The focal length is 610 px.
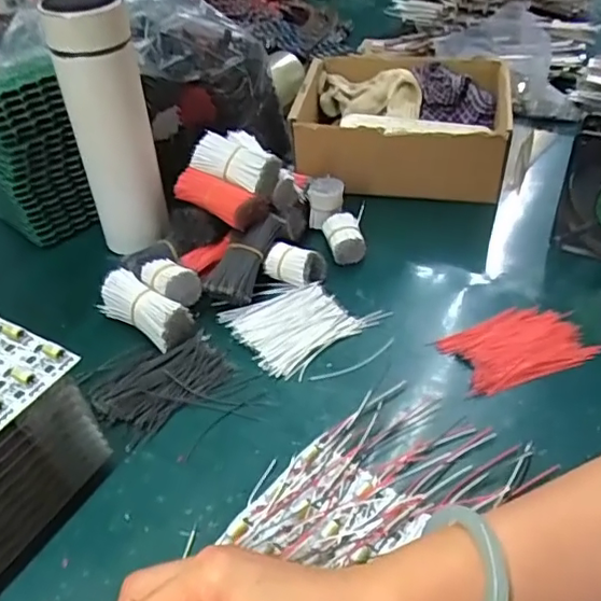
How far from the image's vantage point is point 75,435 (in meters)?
0.386

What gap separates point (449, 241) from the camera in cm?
61.2

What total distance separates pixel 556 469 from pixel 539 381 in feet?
0.240

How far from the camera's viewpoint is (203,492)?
400 millimetres

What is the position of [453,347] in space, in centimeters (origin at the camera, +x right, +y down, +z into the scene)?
(12.2, 3.7, 48.2)

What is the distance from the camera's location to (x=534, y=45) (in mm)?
830

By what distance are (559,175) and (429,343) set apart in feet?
0.889

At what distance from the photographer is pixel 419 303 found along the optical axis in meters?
0.531

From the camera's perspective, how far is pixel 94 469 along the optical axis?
403mm

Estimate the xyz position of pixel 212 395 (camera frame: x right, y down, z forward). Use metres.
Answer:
(-0.066, 0.072, 0.457)

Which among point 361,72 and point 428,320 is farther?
point 361,72

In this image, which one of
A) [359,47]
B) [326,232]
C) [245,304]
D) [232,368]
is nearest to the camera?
[232,368]

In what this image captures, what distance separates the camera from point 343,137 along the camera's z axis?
60.1cm

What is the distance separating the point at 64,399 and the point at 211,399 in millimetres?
118

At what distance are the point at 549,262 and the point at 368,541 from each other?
0.331 m

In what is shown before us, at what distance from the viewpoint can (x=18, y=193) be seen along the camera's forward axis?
574 millimetres

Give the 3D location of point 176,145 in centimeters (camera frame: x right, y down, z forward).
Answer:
(-13.2, -16.4, 64.2)

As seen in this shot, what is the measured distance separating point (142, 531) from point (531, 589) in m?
0.227

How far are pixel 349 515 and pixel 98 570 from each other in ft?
0.506

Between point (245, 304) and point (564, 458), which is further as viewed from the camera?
point (245, 304)

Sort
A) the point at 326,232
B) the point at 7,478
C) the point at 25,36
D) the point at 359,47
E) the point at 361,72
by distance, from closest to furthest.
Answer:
the point at 7,478 < the point at 326,232 < the point at 25,36 < the point at 361,72 < the point at 359,47

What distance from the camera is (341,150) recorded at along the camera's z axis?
618mm

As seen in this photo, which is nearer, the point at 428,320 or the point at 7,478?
the point at 7,478
